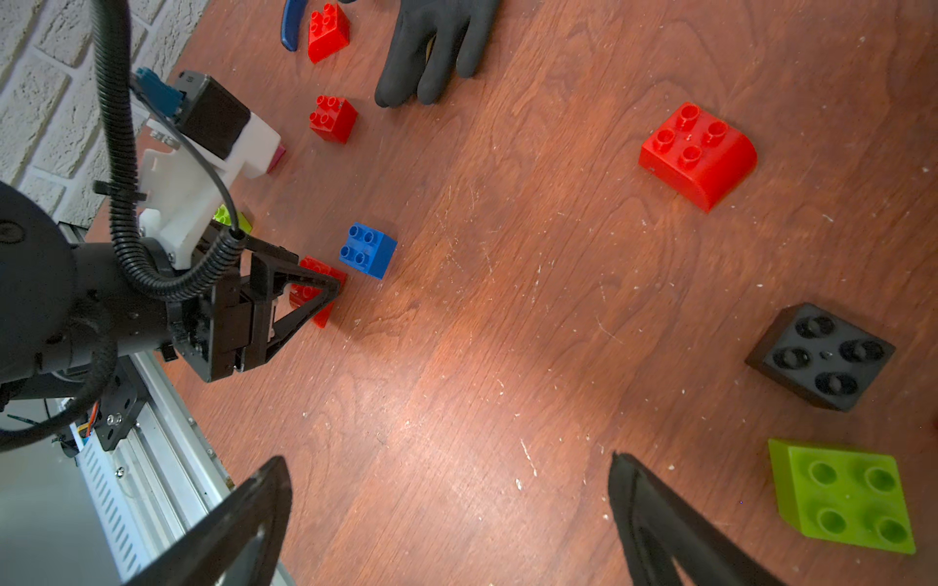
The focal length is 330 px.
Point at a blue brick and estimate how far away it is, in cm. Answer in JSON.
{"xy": [368, 249], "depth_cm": 24.8}
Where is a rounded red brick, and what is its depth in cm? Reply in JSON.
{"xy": [697, 152], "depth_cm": 17.3}
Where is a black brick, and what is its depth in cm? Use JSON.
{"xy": [822, 355], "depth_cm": 14.0}
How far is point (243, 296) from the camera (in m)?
0.205
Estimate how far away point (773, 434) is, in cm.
15.5
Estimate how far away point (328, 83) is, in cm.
33.1
